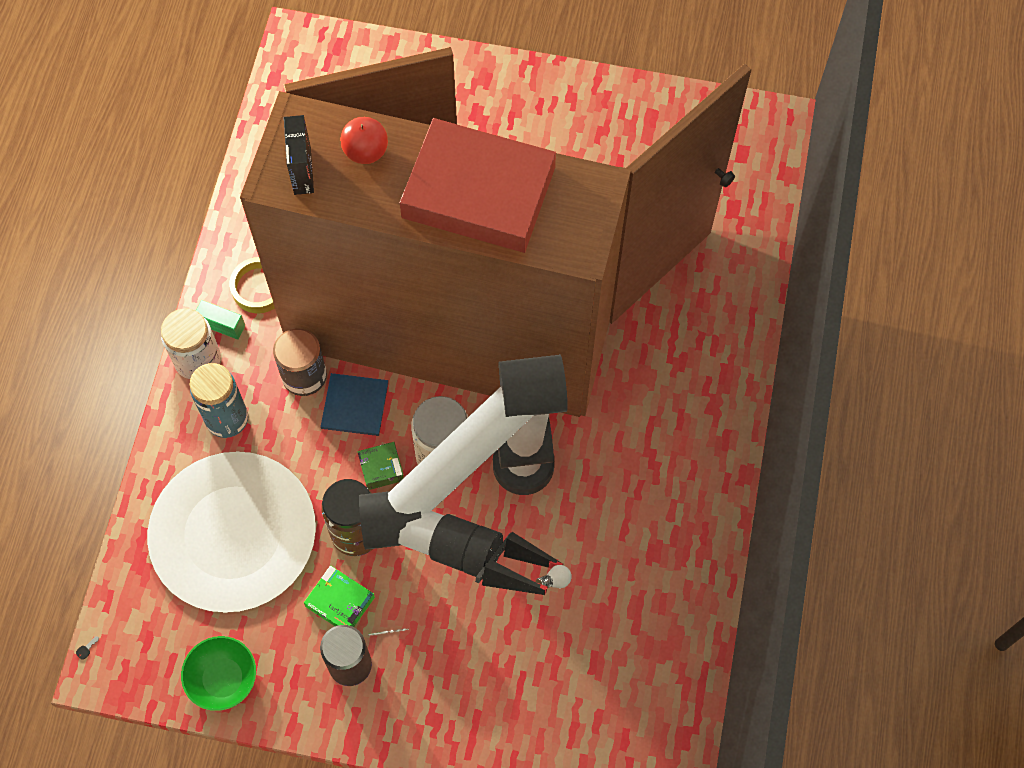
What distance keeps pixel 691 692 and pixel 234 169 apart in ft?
3.877

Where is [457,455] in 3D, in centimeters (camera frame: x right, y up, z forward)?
(-7.2, -9.4, 204.1)

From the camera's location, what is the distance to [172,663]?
7.758 feet

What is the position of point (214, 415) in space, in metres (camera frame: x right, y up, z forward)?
(-0.462, -0.049, 2.412)

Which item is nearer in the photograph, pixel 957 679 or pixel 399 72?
pixel 399 72

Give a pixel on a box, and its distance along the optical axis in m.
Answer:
[478,185], 2.080 m

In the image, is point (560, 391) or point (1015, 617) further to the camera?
point (1015, 617)

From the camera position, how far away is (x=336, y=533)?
2.331 metres

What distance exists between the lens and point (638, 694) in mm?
2348

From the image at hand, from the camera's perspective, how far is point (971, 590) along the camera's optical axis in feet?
10.660

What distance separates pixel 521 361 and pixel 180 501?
0.725 m

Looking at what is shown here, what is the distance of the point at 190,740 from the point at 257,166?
1.445 meters

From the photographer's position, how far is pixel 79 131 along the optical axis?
367.9cm

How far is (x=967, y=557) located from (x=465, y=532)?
63.05 inches

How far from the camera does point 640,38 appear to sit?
3.786 m

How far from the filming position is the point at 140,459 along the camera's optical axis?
2.493 metres

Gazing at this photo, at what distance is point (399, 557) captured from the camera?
2.431 metres

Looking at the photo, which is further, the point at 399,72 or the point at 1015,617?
the point at 1015,617

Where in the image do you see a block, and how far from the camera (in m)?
(222, 319), 2.543 m
